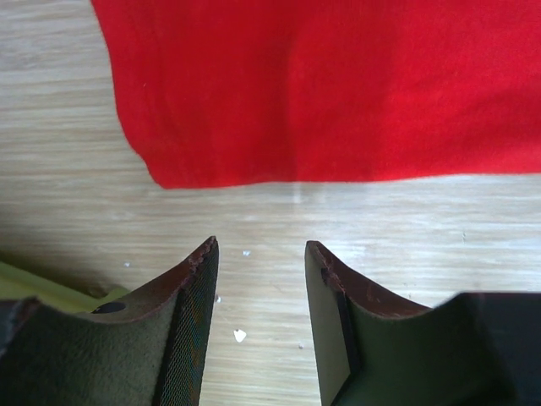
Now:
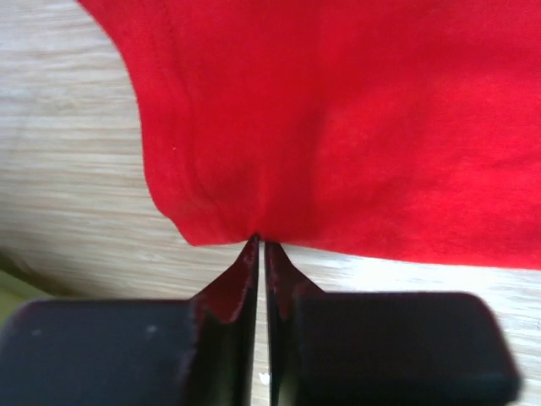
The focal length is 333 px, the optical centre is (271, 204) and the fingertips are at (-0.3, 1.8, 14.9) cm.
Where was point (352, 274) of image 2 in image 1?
[311, 208]
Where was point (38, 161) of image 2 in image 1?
[4, 121]
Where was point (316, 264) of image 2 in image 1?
[278, 201]
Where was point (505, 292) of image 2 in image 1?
[435, 208]
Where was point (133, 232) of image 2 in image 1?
[104, 189]
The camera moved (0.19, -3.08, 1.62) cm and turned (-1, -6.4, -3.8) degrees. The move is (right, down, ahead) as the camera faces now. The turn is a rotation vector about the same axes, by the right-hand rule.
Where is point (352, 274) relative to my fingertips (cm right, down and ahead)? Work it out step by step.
In image 1: (311, 208)
Lens distortion: small
Without the rotation = (311, 208) rotated by (1, 6.4, 3.8) degrees = (349, 206)
Disparity in y = 206 - 274 = -68 px
Pixels from centre = 206 - 204 = 2 px
Depth = (focal length * move down - pixels from centre * move ahead) / disparity = (333 * (-3.08) - 2 * 1.62) / (-68) = (-1025.64 - 3.24) / (-68) = -1028.88 / (-68) = 15.1 cm
Right of the camera = (x - centre x) * depth / focal length = (352 - 271) * 15.1 / 333 = 3.7 cm
Down from the camera = (y - centre y) * depth / focal length = (274 - 204) * 15.1 / 333 = 3.2 cm
From the fingertips = (right, down, depth) - fingertips = (3.7, 3.2, 15.1) - (-0.3, 1.8, 14.9) = (4.0, 1.4, 0.2) cm
If I closed now, would that point be between the fingertips? maybe
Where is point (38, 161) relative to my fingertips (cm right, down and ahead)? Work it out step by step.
In image 1: (4, 121)
Lens distortion: small
Without the rotation = (4, 121) rotated by (1, 6.4, 3.8) degrees = (65, 106)
Disparity in y = 106 - 161 = -55 px
Pixels from centre = 106 - 204 = -98 px
Depth = (focal length * move down - pixels from centre * move ahead) / disparity = (333 * (-3.08) - (-98) * 1.62) / (-55) = (-1025.64 - (-158.76)) / (-55) = -866.88 / (-55) = 15.8 cm
Right of the camera ≈ -11.2 cm
Down from the camera ≈ -2.1 cm
From the fingertips = (right, down, depth) - fingertips = (-11.2, -2.1, 15.8) - (-0.3, 1.8, 14.9) = (-10.9, -3.9, 0.9) cm
If I closed now, would that point be between the fingertips? no
